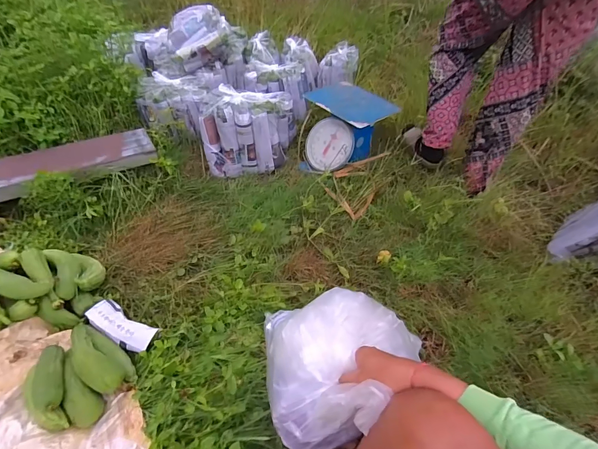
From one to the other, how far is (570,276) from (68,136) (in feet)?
5.508

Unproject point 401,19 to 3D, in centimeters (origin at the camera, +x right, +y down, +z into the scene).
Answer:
(69.6, -138.4, 228.2)

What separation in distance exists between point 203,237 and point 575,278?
1121 mm

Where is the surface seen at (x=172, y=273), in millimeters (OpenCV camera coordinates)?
(-355, 139, 947)

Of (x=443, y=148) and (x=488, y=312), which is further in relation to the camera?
(x=443, y=148)

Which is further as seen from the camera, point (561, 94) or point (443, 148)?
point (561, 94)

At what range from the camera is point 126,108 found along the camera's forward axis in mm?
1285

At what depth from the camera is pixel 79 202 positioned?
0.990m

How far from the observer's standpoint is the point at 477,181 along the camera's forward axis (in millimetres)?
1187

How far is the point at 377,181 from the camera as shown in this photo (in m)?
1.174

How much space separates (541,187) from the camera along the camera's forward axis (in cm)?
134.4

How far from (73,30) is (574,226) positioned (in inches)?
73.51

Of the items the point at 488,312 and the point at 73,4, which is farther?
the point at 73,4

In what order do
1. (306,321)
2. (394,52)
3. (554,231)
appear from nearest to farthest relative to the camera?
1. (306,321)
2. (554,231)
3. (394,52)

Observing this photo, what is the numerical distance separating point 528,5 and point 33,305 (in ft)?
4.691

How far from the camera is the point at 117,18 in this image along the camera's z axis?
156.5cm

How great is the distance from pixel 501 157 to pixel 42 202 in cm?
144.8

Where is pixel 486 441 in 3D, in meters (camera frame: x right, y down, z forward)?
(0.183, 0.212, 0.329)

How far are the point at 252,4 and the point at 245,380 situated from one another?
7.535 ft

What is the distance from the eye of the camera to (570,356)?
2.605ft

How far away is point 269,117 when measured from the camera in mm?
1197

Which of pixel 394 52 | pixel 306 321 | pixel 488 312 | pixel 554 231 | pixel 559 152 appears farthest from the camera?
pixel 394 52

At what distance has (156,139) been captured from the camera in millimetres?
1262
